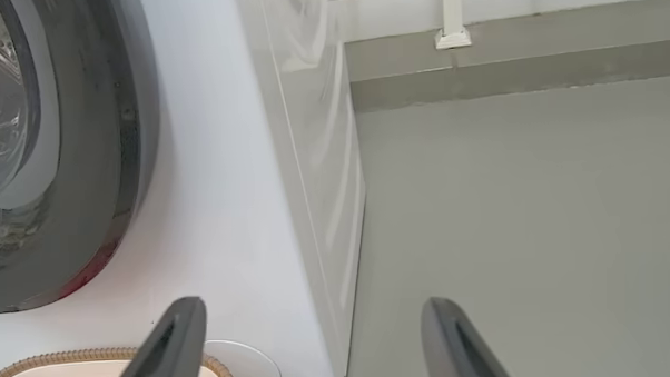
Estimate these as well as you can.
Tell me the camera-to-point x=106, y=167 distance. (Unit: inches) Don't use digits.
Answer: Fourteen inches
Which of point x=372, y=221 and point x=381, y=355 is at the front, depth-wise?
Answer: Point x=381, y=355
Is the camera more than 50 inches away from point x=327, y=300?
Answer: No
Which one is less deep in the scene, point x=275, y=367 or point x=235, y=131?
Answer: Point x=235, y=131
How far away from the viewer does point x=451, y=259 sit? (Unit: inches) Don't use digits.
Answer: Thirty inches
